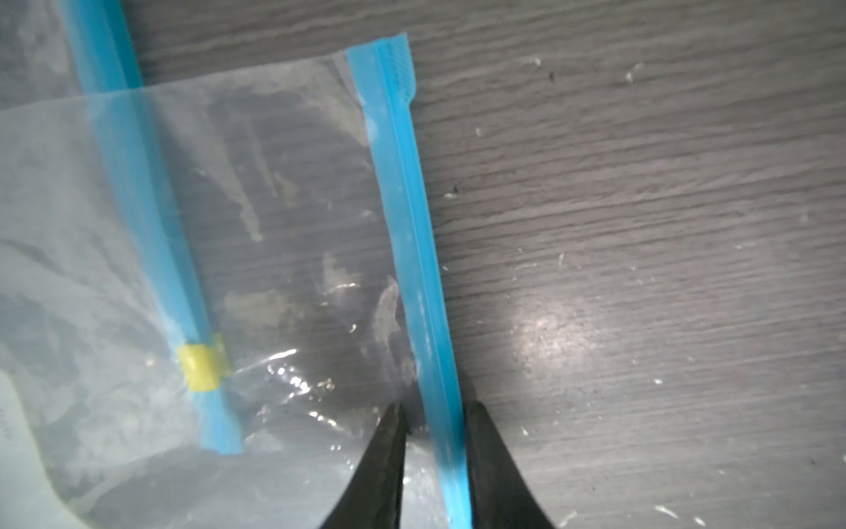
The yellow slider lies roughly 6.9 centimeters from the fingertips.
